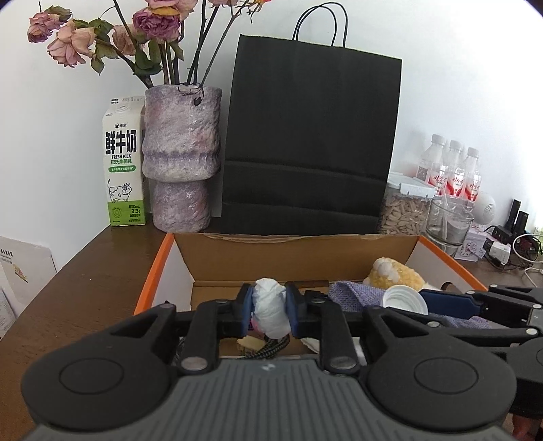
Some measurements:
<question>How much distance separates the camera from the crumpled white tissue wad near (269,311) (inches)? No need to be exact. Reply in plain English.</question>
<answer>The z-distance from the camera to the crumpled white tissue wad near (269,311) is 5 in.</answer>
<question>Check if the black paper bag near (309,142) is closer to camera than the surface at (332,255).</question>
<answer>no</answer>
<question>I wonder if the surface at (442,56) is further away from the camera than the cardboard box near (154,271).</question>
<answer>yes</answer>
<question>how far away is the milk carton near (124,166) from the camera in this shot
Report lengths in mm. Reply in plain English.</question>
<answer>From where the picture was taken, the milk carton near (124,166) is about 375 mm away.</answer>
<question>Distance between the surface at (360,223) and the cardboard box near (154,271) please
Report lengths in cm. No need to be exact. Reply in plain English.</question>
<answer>As the crow flies, the surface at (360,223) to the cardboard box near (154,271) is 32 cm.</answer>
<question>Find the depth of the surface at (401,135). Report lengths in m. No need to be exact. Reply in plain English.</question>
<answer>Relative to the camera, the surface at (401,135) sits at a depth of 0.45 m.</answer>
